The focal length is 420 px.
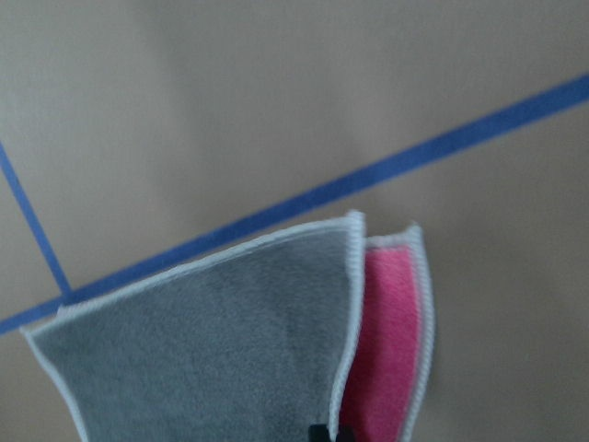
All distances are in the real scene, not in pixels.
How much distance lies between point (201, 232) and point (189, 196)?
0.021m

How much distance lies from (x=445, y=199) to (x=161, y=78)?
0.157 metres

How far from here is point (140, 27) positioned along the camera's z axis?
22.3cm

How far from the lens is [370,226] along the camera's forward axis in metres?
0.201

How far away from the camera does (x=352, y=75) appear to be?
0.624 feet

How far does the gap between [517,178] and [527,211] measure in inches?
0.57

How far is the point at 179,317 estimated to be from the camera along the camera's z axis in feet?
0.745

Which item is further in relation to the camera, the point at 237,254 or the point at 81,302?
the point at 81,302

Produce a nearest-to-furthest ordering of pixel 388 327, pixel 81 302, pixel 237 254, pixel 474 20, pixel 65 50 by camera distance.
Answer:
1. pixel 474 20
2. pixel 388 327
3. pixel 237 254
4. pixel 65 50
5. pixel 81 302

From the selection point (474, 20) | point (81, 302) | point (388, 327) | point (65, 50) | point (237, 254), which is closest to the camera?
point (474, 20)

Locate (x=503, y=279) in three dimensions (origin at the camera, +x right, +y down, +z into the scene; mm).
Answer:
(91, 26, 184)

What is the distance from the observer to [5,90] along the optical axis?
0.267 m

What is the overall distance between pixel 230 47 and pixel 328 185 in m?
0.083

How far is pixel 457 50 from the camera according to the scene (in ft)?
0.569

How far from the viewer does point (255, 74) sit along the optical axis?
0.206 m

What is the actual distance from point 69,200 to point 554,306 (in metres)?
0.269

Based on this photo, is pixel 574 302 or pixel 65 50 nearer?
pixel 574 302

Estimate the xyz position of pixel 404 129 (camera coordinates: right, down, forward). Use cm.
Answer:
(4.8, -4.0, 18.6)

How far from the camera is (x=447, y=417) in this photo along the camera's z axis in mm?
206

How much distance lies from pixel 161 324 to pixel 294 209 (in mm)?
97

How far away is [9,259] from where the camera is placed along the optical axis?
29.6 centimetres

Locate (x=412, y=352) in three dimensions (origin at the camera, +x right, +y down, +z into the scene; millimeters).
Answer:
(55, 62, 199)

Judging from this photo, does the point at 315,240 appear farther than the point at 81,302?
No
